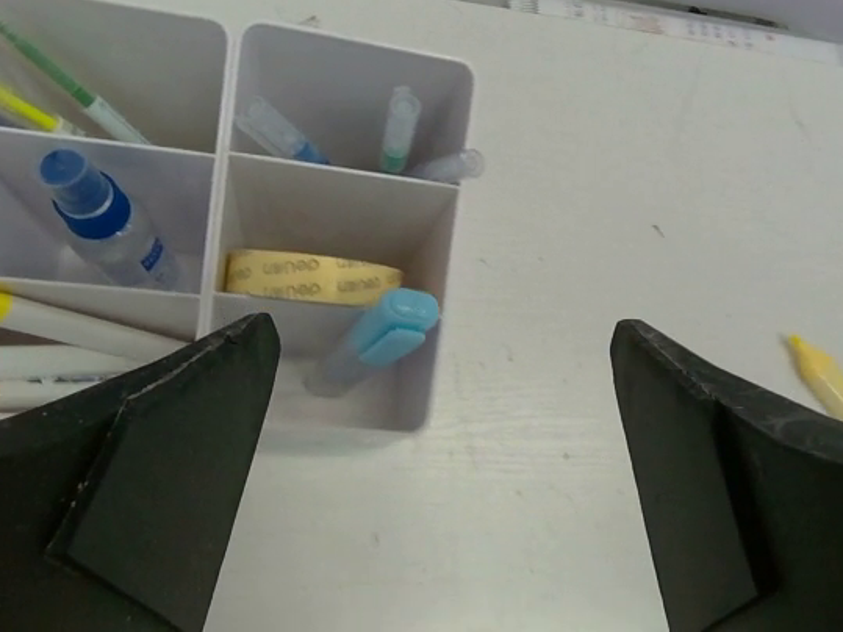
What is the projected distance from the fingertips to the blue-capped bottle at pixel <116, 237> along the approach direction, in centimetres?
7.5 cm more.

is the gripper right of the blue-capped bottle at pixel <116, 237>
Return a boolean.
true

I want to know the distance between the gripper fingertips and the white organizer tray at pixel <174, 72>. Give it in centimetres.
Something like 18.2 cm.

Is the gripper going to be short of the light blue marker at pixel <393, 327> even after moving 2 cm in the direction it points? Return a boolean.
true

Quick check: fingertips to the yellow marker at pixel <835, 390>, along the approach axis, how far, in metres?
Around 0.103 m forward.

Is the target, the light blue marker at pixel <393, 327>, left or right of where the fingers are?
Pretty sure it's left.

